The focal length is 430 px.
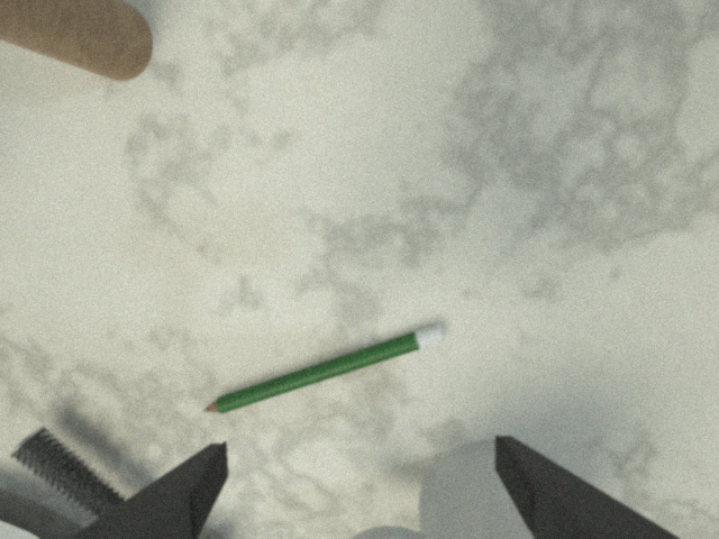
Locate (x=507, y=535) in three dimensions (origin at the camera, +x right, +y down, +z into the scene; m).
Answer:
(0.045, 0.081, 0.131)

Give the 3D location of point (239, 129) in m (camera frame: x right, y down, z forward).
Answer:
(-0.046, -0.054, 0.164)

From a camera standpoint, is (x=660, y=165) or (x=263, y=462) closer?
(x=660, y=165)

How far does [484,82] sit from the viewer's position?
152 millimetres

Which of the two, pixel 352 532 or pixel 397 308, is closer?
pixel 397 308

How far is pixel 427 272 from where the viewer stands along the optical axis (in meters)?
0.167

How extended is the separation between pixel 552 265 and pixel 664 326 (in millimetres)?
48

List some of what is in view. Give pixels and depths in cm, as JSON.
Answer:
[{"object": "pen", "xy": [328, 370], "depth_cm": 17.2}, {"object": "bolt", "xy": [67, 473], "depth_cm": 18.2}]

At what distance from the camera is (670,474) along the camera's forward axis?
17.3 cm

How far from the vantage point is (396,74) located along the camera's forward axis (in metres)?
0.154

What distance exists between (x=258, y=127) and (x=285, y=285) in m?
0.063

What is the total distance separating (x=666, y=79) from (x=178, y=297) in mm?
200

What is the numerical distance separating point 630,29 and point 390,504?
0.206 m

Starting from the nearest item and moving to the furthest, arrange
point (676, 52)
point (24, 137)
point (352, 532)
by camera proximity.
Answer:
point (676, 52), point (24, 137), point (352, 532)

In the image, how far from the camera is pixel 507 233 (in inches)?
6.35

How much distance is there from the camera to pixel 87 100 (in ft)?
0.551

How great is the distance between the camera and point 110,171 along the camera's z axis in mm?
173

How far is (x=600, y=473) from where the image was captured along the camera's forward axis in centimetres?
17.6
